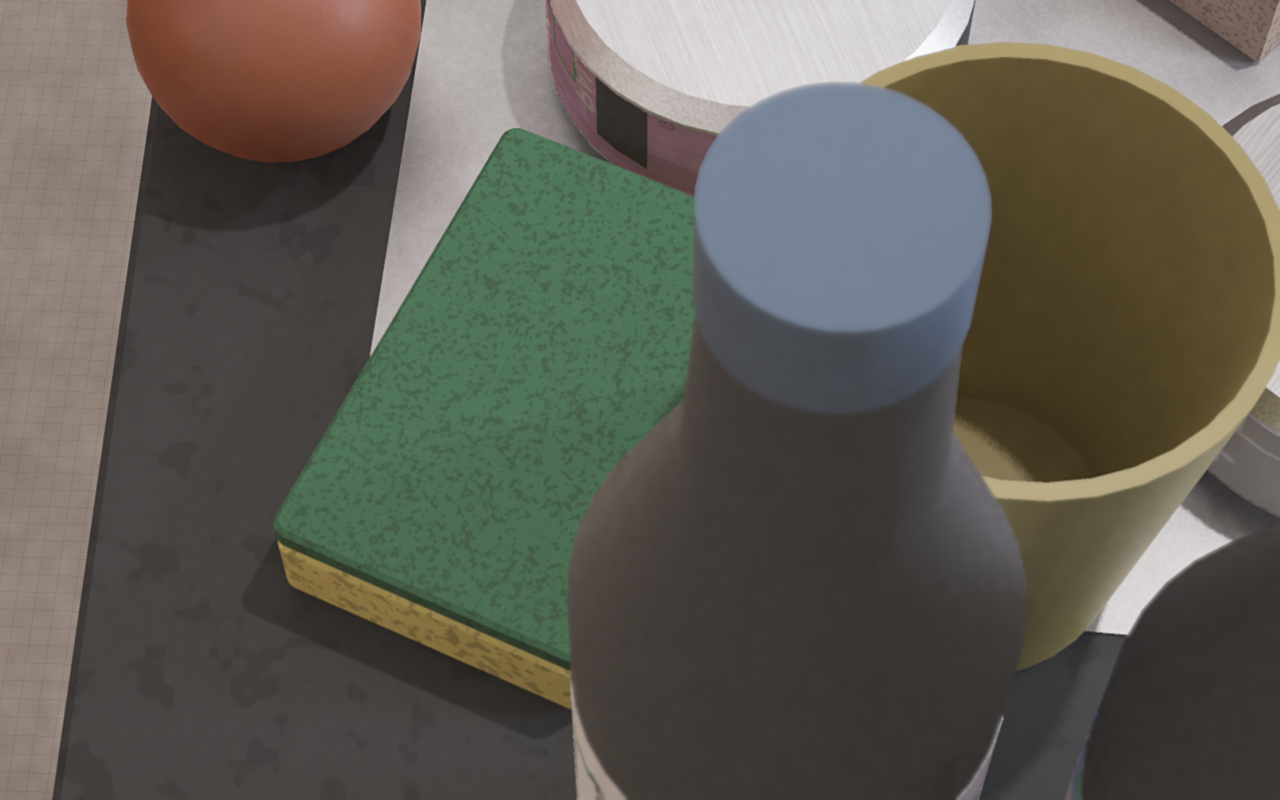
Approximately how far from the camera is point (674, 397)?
507 millimetres

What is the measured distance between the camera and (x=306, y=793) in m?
0.498

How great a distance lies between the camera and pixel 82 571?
3.937 feet

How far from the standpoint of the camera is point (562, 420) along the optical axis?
50.5 centimetres

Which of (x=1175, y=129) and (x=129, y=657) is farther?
(x=129, y=657)

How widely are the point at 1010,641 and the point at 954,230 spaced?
9.0 centimetres

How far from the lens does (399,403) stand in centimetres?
50.7

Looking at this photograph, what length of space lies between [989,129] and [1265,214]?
5.2 centimetres

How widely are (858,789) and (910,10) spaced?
0.225 m

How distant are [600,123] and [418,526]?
98 mm

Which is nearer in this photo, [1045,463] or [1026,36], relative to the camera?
[1045,463]

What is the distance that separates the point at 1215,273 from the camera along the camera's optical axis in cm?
46.0

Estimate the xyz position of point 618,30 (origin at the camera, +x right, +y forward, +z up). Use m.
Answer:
(-0.004, 0.534, 0.070)

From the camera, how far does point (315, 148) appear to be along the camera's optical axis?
0.538m

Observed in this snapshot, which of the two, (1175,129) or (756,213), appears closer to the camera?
(756,213)

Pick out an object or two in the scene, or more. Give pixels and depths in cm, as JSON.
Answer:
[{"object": "bottle", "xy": [807, 488], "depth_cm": 30.6}]

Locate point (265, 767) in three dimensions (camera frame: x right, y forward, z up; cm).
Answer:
(-6.7, 50.0, -6.6)

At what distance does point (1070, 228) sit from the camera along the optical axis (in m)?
0.485
